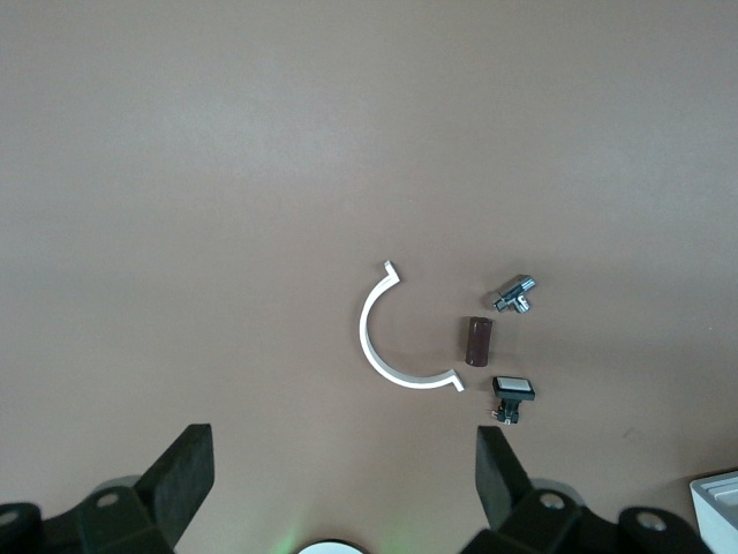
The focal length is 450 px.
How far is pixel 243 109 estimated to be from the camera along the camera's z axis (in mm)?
571

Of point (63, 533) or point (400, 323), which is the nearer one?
point (63, 533)

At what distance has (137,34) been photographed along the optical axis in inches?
22.13

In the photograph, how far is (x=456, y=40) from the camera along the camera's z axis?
1.766 ft

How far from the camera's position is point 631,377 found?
0.60 m

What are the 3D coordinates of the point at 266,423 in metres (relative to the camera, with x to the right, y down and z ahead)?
(-0.156, 0.207, 0.656)

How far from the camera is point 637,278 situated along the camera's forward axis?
577 millimetres

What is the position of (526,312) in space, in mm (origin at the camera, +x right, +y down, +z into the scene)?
(205, 40, 596)

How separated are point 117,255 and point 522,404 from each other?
1.984 ft

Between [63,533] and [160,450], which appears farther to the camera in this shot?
[160,450]

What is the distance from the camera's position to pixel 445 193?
57.4cm

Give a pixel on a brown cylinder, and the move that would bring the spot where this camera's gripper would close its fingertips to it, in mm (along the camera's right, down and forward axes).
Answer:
(479, 339), offset (149, 13, 418)

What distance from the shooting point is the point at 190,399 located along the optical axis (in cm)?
65.8

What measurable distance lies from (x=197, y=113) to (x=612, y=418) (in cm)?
69.4

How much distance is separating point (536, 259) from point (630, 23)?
0.29m

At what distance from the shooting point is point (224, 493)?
68.5cm

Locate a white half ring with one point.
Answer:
(364, 337)

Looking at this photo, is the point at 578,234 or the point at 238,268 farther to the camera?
the point at 238,268

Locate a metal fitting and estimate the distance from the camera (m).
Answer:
[514,296], 0.572 m

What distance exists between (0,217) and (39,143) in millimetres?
123
